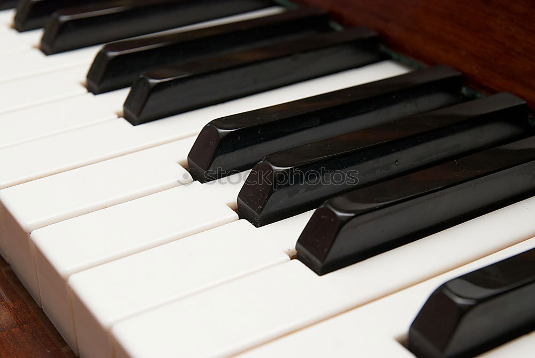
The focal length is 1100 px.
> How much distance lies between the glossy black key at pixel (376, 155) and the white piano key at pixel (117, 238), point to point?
around 3 inches
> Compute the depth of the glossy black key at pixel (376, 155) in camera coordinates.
around 11 inches
